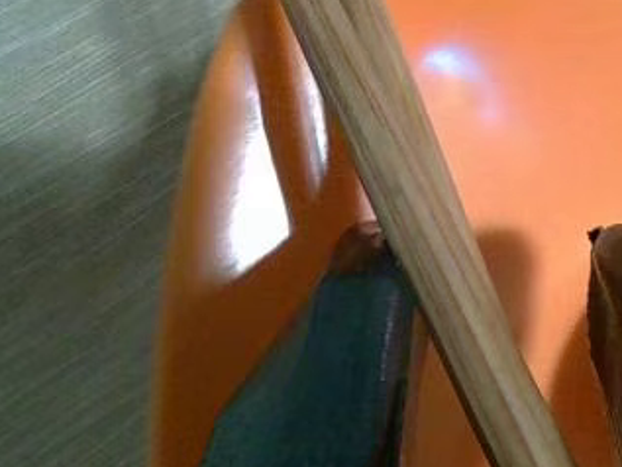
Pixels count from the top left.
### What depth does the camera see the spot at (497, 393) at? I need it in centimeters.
7.7 cm

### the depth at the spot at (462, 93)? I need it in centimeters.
13.1 cm

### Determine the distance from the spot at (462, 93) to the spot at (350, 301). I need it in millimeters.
67 mm

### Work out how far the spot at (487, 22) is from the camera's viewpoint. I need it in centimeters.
13.0 cm

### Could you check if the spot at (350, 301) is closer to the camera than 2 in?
no

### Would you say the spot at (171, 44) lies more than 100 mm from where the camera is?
yes

